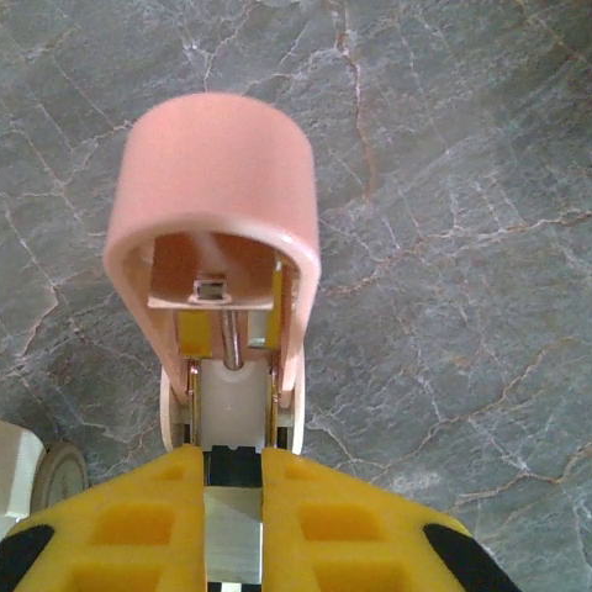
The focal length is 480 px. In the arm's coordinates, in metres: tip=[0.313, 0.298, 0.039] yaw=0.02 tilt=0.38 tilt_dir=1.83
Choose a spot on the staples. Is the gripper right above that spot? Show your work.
Staples: pixel (232, 549)
Going straight down, the gripper lands at: (238, 473)
Gap right in the picture ≈ 0.000 m
Gap up in the picture ≈ -0.013 m
Picture right, in the arm's axes = (cos(yaw), sin(yaw)) = (cos(0.02), sin(0.02)) = (1.000, 0.020)
Picture up, in the arm's axes = (-sin(yaw), cos(yaw)) = (-0.020, 1.000)
Move = gap right × picture right + gap up × picture up = 0.000 × (1.000, 0.020) + (-0.013) × (-0.020, 1.000) = (0.000, -0.013) m
Goal = tip + move = (0.313, 0.298) + (0.000, -0.013) = (0.313, 0.285) m
Distance to move = √(0.000² + (-0.013)²) = 0.013 m
Lined up (within 0.02 m)? 0.013 < 0.02, so yes
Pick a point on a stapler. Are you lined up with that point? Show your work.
Stapler: pixel (213, 185)
Going straight down, the gripper lands at: (238, 473)
Gap right in the picture ≈ 0.003 m
Gap up in the picture ≈ 0.049 m
Picture right, in the arm's axes = (cos(yaw), sin(yaw)) = (cos(0.02), sin(0.02)) = (1.000, 0.020)
Picture up, in the arm's axes = (-sin(yaw), cos(yaw)) = (-0.020, 1.000)
Move = gap right × picture right + gap up × picture up = 0.003 × (1.000, 0.020) + 0.049 × (-0.020, 1.000) = (0.002, 0.049) m
Goal = tip + move = (0.313, 0.298) + (0.002, 0.049) = (0.315, 0.347) m
Distance to move = √(0.002² + 0.049²) = 0.049 m
Lined up (within 0.02 m)? 0.049 ≥ 0.02, so no
